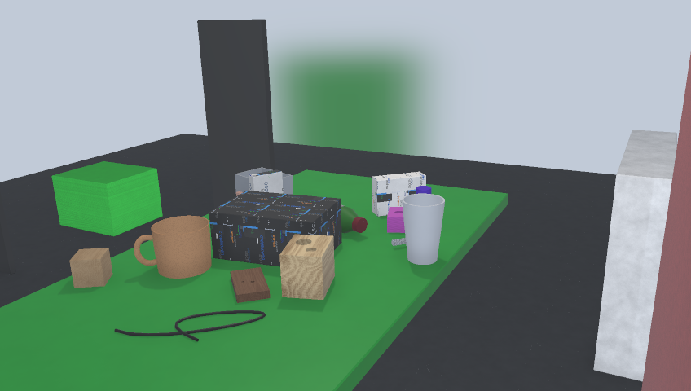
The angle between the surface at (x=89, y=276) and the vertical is 0 degrees.
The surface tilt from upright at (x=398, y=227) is 0 degrees.
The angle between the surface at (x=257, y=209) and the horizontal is 0 degrees.
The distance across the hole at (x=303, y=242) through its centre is 2.6 centimeters.
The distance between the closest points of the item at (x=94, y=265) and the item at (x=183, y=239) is 4.4 centimeters.
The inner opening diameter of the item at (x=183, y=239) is 9.4 centimeters.
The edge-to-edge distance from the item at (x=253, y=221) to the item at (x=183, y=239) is 0.8 centimeters.
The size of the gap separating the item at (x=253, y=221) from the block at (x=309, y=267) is 1.4 centimeters.
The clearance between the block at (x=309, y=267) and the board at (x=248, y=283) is 1.9 centimeters.
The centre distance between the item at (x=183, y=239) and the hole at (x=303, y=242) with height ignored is 23.0 centimeters.
